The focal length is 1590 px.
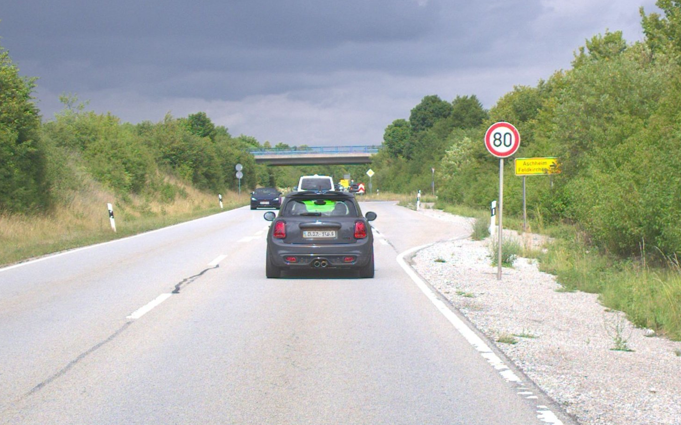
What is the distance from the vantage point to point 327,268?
79.7 feet

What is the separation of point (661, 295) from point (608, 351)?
5920 millimetres

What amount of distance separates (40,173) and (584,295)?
3278 centimetres

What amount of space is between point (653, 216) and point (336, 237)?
20.5 feet

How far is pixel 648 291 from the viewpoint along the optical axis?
75.3 ft

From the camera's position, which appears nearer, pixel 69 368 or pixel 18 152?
pixel 69 368

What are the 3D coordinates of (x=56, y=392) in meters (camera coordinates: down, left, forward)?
(1.31, 2.08, 11.68)

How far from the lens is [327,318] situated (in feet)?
59.3

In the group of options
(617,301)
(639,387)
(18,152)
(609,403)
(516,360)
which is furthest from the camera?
(18,152)

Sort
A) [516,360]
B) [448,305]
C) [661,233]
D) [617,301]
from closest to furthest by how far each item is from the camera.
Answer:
[516,360], [448,305], [617,301], [661,233]

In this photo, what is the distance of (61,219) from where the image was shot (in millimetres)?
52058

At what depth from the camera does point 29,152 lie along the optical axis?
52528mm

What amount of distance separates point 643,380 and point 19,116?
41.6m

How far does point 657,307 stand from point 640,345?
3.96m

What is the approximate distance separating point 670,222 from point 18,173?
2973 centimetres

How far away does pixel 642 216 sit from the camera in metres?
27.7

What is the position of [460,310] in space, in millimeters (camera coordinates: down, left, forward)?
(1163, -1433, 19037)

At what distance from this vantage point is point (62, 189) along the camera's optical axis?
199ft

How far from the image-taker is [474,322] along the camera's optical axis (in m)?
17.5

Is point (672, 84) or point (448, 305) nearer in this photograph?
point (448, 305)

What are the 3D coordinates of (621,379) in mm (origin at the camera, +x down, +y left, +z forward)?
(1383, -2334, 13270)

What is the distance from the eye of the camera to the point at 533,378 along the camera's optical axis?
41.0ft

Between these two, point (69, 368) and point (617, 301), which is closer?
point (69, 368)
